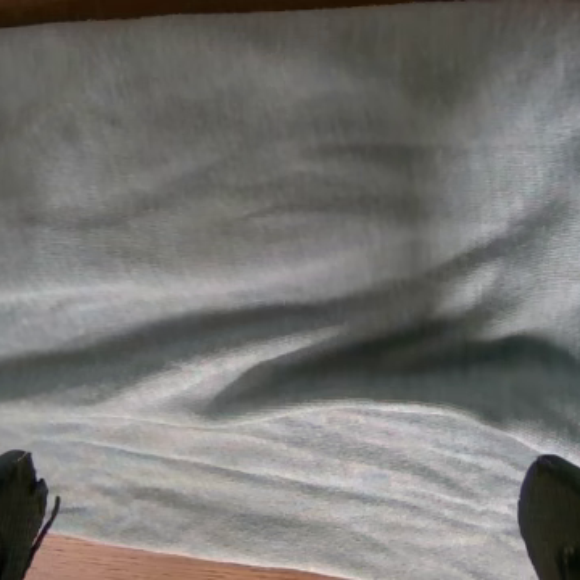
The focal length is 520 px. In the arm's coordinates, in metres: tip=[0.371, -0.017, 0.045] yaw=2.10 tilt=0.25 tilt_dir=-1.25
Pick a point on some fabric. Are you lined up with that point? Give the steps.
Fabric: pixel (297, 263)
Where the gripper would land: (330, 345)
Error right in the picture ≈ -0.010 m
Error up in the picture ≈ 0.023 m
Picture right, in the arm's axes = (cos(yaw), sin(yaw)) = (cos(2.10), sin(2.10)) = (-0.505, 0.863)
Picture up, in the arm's axes = (-sin(yaw), cos(yaw)) = (-0.863, -0.505)
Move = error right * picture right + error up * picture up = -0.010 * (-0.505, 0.863) + 0.023 * (-0.863, -0.505) = (-0.015, -0.020) m
New position = tip + move = (0.371, -0.017) + (-0.015, -0.020) = (0.356, -0.037) m
Distance to move = sqrt((-0.015)^2 + (-0.020)^2) = 0.025 m
Lined up (within 0.02 m)? 0.025 >= 0.02, so no
